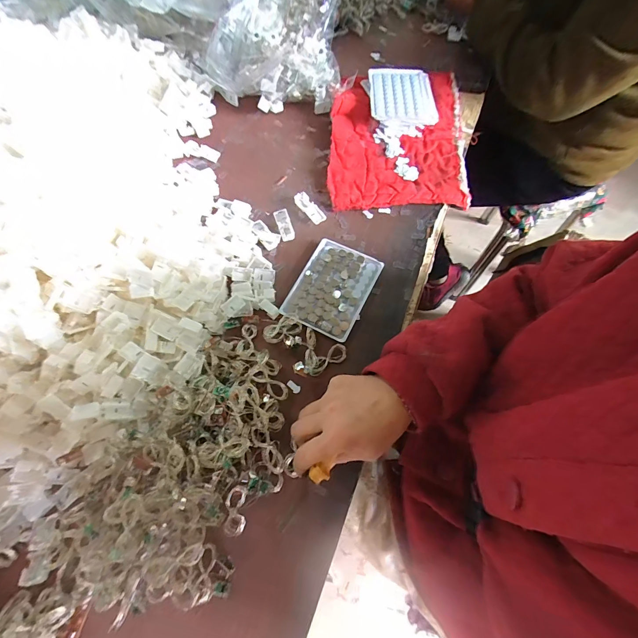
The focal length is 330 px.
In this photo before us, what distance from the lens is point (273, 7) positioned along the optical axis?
1.805ft

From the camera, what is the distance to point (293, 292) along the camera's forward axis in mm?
441

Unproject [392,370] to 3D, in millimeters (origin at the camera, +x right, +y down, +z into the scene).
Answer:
(70, 48, 315)

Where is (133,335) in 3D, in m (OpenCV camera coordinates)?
(-0.210, 0.018, 0.378)

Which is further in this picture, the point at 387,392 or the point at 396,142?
the point at 396,142

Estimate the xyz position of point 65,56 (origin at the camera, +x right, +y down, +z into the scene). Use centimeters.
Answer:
(-39.2, -40.7, 51.6)

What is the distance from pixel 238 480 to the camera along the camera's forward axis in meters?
0.343

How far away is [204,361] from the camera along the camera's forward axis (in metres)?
0.391

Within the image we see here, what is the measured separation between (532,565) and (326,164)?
0.528m

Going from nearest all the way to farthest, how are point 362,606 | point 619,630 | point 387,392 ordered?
point 619,630
point 387,392
point 362,606

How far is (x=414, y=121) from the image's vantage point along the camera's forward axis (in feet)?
1.760

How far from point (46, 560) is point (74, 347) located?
8.25 inches

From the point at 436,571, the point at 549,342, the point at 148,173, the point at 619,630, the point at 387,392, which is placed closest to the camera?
the point at 619,630

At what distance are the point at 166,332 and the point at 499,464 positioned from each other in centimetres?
34.9

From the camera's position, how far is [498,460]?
0.262m

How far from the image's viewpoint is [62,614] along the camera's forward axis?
0.986 feet

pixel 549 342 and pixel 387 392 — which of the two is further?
pixel 387 392

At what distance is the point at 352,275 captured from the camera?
450 mm

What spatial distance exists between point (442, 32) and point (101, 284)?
764mm

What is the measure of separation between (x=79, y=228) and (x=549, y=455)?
48.8 centimetres

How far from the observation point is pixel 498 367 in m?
0.312

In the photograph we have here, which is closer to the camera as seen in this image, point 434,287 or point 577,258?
point 577,258

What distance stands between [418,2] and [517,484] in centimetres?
97.7
